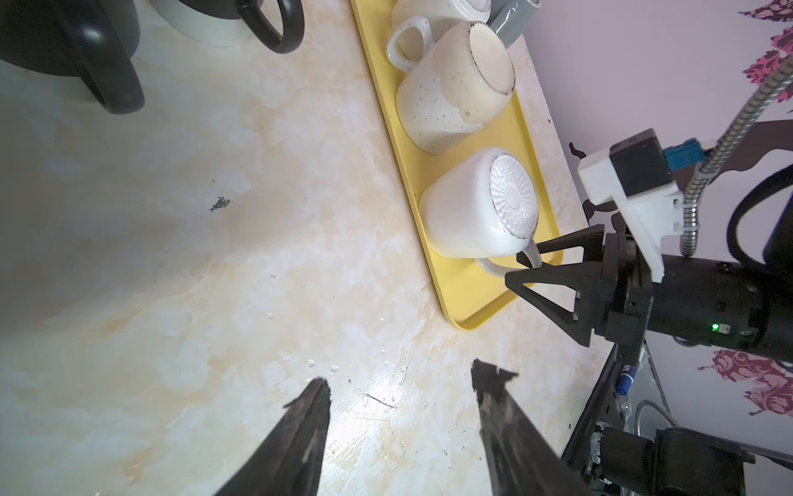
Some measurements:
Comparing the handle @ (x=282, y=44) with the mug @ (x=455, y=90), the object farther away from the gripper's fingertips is the mug.
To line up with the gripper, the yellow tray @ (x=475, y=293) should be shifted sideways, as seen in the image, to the left.
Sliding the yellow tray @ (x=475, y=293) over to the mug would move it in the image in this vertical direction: up.
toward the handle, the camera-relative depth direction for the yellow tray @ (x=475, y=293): closer
